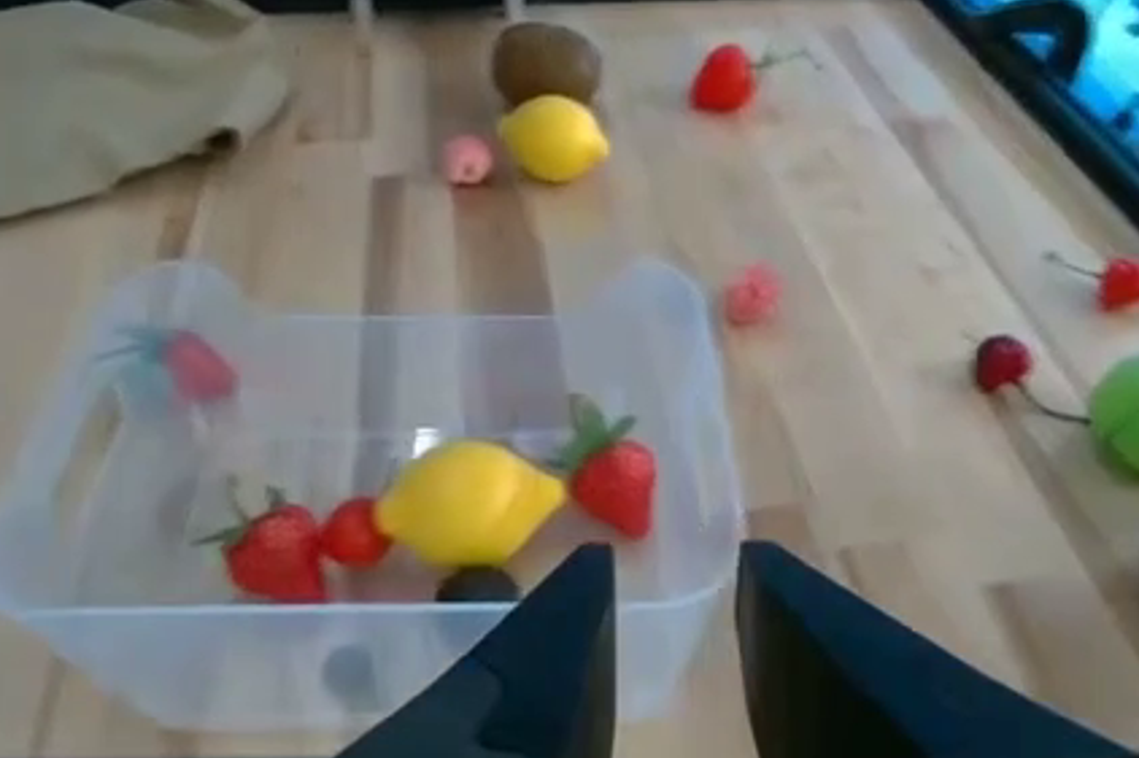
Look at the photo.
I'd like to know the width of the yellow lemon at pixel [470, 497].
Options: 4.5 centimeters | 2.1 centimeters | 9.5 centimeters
4.5 centimeters
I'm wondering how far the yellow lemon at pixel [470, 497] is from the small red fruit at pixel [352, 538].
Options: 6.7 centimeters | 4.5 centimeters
4.5 centimeters
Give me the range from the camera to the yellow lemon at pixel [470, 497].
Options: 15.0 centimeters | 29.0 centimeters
29.0 centimeters
